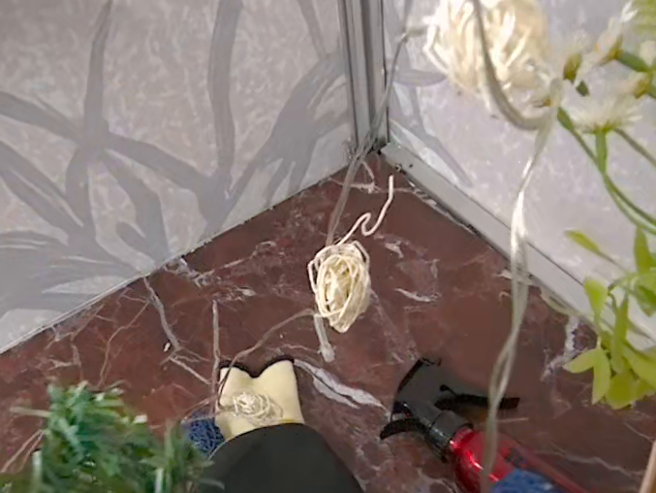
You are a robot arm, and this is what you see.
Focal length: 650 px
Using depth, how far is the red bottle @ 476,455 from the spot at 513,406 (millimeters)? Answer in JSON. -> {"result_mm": 78}
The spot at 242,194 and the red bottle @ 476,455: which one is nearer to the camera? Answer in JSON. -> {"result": "red bottle @ 476,455"}
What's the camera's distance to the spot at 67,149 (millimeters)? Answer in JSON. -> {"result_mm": 607}
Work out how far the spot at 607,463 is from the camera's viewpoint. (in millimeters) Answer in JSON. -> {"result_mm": 461}
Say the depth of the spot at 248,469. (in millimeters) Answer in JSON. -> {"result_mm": 447}
